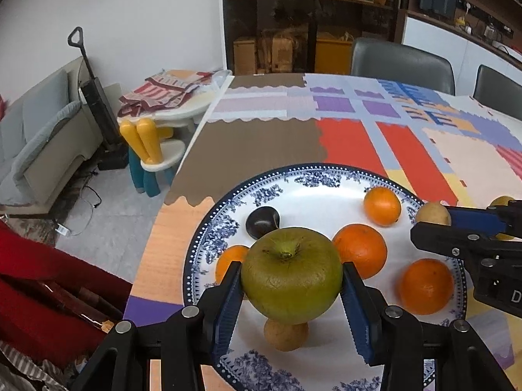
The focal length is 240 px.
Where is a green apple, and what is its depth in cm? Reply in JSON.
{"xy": [291, 272], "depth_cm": 9.5}
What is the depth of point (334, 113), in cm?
35.1
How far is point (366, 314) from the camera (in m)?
0.078
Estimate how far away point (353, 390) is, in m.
0.104
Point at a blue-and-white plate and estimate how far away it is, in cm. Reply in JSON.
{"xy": [323, 382], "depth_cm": 11.0}
